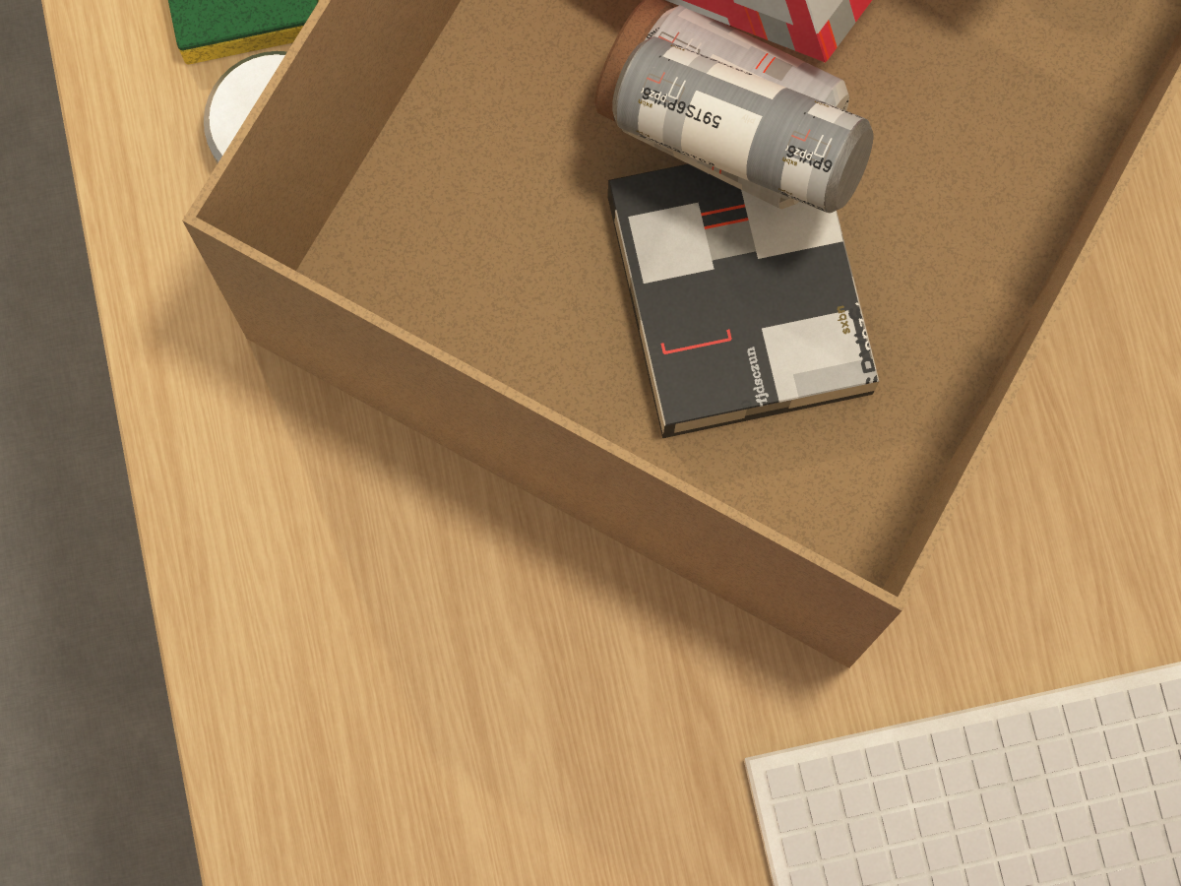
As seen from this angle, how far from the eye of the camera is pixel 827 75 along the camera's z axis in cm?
126.8

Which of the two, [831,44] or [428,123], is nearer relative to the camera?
[831,44]

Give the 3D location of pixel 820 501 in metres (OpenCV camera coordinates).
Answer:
(0.133, 0.034, 1.312)

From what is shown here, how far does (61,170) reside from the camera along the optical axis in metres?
2.23

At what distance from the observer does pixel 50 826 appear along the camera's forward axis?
2086 mm

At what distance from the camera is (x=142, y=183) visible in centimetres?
135.7

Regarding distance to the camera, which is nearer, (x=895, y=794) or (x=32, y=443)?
(x=895, y=794)

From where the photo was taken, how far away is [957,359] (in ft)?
4.37

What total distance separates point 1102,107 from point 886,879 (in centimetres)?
47.9

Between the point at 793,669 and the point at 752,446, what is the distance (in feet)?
0.43

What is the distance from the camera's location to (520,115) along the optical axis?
136.4 cm

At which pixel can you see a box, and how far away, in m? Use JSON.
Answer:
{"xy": [737, 300], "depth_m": 1.305}

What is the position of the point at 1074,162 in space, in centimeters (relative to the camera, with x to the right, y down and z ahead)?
(28.9, -16.7, 135.8)

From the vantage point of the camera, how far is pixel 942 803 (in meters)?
1.26

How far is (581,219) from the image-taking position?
135.0 cm

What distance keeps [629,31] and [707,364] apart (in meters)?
0.19

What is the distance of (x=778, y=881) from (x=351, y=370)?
0.37m
